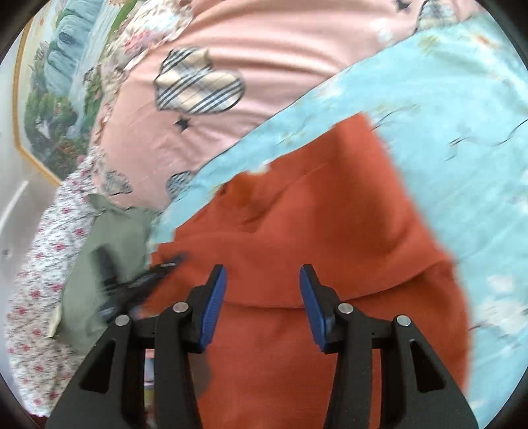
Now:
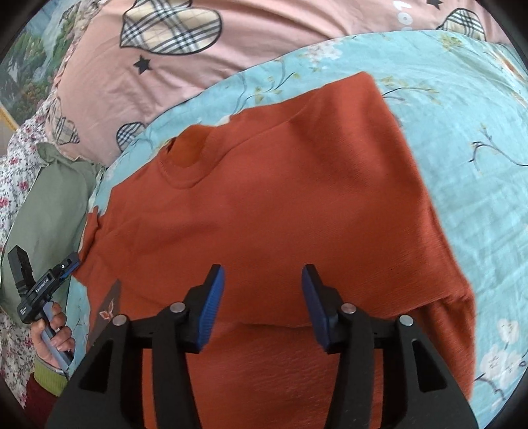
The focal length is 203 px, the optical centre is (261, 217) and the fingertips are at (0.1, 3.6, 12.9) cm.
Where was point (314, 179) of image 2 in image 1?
[332, 212]
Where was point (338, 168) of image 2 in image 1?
[348, 201]
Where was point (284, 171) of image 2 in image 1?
[312, 208]
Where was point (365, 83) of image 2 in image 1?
[362, 120]
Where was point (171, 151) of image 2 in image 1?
[227, 194]
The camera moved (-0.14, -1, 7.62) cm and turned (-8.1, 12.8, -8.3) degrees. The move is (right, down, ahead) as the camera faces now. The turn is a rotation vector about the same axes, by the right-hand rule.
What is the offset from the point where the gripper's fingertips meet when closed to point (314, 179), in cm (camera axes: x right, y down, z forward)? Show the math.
Same point in image 1: (332, 212)
Lens distortion: too large to triangulate
Depth by eye ~ 15.7 cm
Right of the camera ~ 4.3 cm
Down from the camera ~ -3.1 cm
Offset = (right, down, depth) - fingertips = (4.3, -3.1, 15.7) - (0.1, 3.6, 12.9) = (4.2, -6.7, 2.8) cm
Would closing now pinch that exact spot? no
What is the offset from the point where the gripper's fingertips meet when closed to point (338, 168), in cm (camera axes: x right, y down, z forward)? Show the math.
Same point in image 1: (348, 201)
Lens distortion: too large to triangulate
Depth by eye ~ 14.9 cm
Right of the camera ~ 6.1 cm
Down from the camera ~ -3.9 cm
Offset = (right, down, depth) - fingertips = (6.1, -3.9, 14.9) - (0.1, 3.6, 12.9) = (6.0, -7.5, 2.0) cm
Would closing now pinch that exact spot? no
